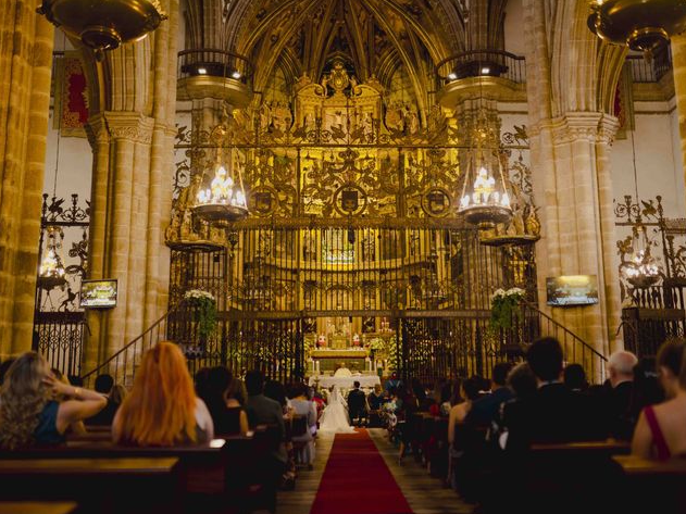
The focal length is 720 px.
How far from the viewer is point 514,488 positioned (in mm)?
3930

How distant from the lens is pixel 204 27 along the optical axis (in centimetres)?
1990

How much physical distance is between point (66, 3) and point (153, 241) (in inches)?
256

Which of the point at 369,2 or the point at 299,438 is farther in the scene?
the point at 369,2

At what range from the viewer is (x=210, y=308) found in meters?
11.9

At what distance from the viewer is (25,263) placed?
714cm

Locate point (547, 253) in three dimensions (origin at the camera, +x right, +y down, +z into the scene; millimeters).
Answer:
(3616, -58, 12685)

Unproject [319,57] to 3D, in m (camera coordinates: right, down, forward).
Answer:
(-0.86, -7.18, 25.74)

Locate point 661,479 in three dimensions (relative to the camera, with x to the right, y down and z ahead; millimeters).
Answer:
(1206, 844, 2713)

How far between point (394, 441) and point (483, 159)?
557 centimetres

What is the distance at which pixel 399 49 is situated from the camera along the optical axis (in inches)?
963

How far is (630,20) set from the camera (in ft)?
21.7

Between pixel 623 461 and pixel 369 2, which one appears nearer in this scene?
pixel 623 461

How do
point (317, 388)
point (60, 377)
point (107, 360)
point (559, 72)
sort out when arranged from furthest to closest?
point (317, 388) > point (559, 72) > point (107, 360) > point (60, 377)

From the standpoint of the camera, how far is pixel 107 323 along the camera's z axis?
11291mm

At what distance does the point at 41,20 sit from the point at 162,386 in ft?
18.1

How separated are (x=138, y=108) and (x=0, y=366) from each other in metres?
7.36

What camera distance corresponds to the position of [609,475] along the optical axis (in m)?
3.55

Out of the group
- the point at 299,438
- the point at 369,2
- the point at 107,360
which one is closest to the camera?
the point at 299,438

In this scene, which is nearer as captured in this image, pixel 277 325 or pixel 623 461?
pixel 623 461

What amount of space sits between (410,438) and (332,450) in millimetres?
1956

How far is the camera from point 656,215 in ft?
62.2

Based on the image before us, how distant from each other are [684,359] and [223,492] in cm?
275
